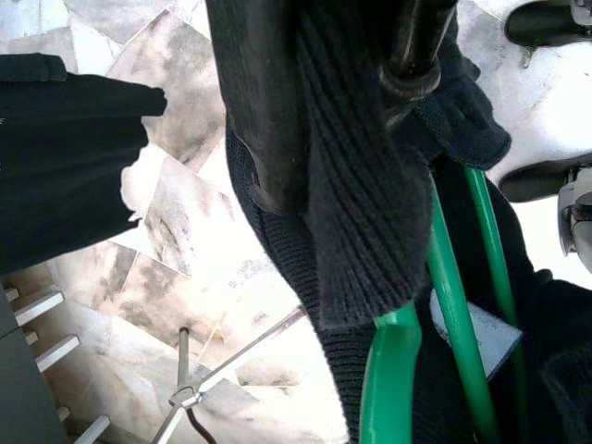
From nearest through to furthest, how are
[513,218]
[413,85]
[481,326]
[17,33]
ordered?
[413,85] < [481,326] < [513,218] < [17,33]

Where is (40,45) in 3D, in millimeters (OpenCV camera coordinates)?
(-694, -497, 998)

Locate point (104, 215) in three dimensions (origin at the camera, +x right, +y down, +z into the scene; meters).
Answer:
(-0.427, -0.028, 0.825)

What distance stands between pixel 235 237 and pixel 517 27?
0.74m

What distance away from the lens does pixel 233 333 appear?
1.10m

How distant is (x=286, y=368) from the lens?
1.08 m

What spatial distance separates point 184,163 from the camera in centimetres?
95.0

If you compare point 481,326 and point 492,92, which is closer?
point 481,326

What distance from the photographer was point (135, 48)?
898mm

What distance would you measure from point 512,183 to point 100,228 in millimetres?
856

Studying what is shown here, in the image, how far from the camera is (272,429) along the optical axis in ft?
3.90

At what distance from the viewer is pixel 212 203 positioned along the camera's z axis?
96.2cm

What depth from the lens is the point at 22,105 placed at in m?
0.51

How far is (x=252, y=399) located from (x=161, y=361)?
1.133 ft

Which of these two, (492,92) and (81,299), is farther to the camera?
(81,299)

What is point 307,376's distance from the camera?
106.6 centimetres

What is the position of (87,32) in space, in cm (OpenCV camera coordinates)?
(-52.8, -49.8, 93.2)

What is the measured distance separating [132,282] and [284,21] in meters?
1.24

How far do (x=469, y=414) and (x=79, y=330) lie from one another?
1537 mm

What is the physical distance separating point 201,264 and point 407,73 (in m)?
1.03

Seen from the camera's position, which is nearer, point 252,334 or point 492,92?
point 492,92

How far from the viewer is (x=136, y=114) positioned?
2.465ft

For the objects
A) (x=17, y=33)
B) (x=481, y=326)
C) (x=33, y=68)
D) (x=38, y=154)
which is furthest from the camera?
(x=17, y=33)
